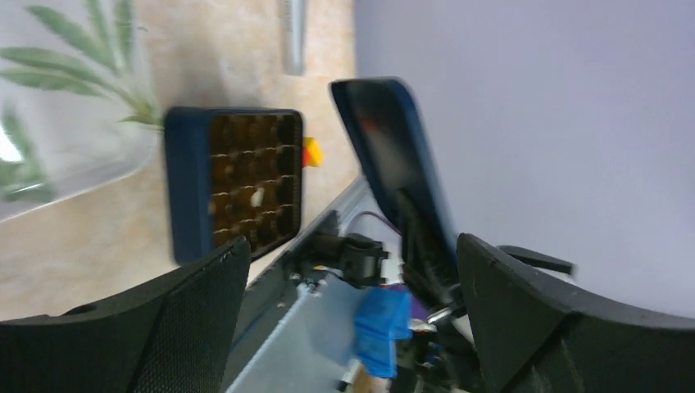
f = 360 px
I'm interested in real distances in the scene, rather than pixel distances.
straight-line distance the spot at [307, 268] to the spot at [94, 21] = 49.0 centimeters.
straight-line distance the spot at [611, 199] to the spot at [179, 146] = 80.5 centimeters.
straight-line distance the spot at [75, 289] to the spot at [81, 282] = 0.7 centimeters.
the spot at [81, 282] camera distance = 30.9 centimeters.
the spot at [307, 268] vs the spot at [94, 21] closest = The spot at [94, 21].
larger camera distance the spot at [258, 133] or the spot at [75, 289] = The spot at [258, 133].
depth of the spot at [611, 199] = 72.8 centimeters.
